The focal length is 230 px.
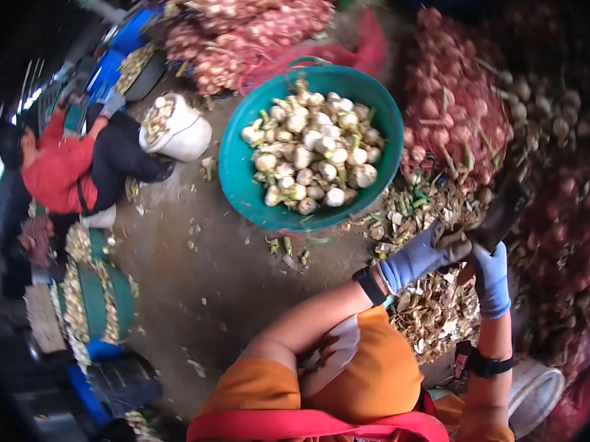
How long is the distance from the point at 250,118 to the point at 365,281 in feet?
2.097

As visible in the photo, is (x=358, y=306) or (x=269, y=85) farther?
(x=269, y=85)

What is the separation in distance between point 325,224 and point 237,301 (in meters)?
0.490

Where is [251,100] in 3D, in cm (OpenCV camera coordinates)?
(-15.0, -40.6, 67.6)

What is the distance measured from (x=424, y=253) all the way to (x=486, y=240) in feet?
0.366

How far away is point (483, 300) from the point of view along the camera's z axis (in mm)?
239

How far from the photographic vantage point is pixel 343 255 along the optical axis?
0.671 metres

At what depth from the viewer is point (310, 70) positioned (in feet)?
1.996

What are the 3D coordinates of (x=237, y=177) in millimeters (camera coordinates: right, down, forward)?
(-182, -138, 694)

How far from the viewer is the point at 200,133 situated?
2.887 feet

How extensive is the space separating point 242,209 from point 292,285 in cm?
29.8

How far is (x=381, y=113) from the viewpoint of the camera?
55.0cm

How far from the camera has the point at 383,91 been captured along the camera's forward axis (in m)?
0.509

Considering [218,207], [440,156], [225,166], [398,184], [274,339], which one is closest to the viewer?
[274,339]

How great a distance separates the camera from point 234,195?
2.134 feet

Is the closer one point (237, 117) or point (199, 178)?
point (237, 117)

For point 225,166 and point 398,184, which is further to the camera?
point 225,166

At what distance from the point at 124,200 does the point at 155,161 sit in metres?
0.520

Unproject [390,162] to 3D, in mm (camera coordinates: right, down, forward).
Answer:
(236, -147, 517)

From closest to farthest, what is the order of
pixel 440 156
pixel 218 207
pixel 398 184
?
pixel 440 156 < pixel 398 184 < pixel 218 207

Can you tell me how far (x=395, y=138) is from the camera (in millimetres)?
506

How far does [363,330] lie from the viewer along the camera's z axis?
25.6 centimetres

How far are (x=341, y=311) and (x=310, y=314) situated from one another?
4.6cm
